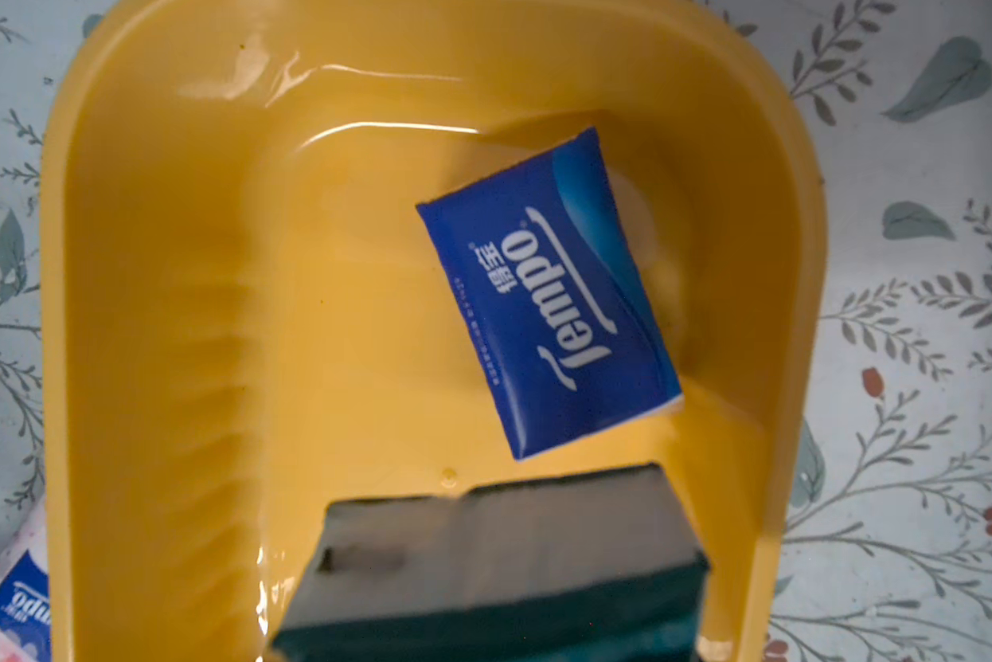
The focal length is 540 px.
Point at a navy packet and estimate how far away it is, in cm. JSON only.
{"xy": [528, 239], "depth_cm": 14.3}
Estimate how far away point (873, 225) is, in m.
0.17
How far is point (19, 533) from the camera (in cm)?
17.1
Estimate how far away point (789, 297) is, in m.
0.11
